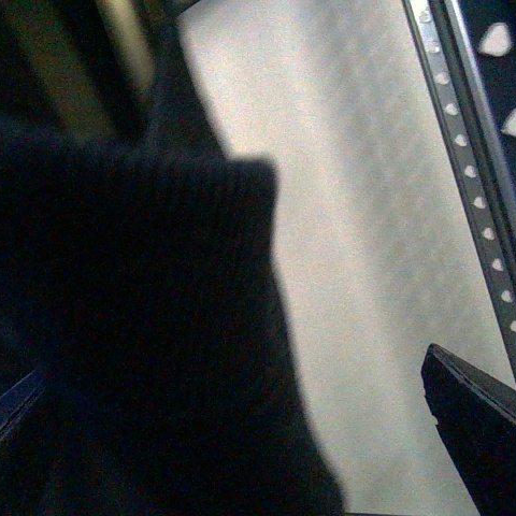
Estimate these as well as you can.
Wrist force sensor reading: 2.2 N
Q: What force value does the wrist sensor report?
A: The wrist sensor reports a force of 2.2 N.
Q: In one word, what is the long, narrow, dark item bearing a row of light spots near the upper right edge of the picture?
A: Strip
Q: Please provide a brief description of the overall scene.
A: A broad pale grey surface runs diagonally through the view, bordered at the upper right by a narrow dark strip with a row of light spots. A large, blurry dark object fills much of the left side, and another dark shape enters from the lower right. The lighting is dim and much of the foreground is out of focus.
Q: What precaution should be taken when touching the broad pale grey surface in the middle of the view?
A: Avoid scratching it.
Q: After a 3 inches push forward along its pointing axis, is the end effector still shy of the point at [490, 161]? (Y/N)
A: Y
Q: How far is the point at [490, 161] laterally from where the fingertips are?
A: right 6.8 inches
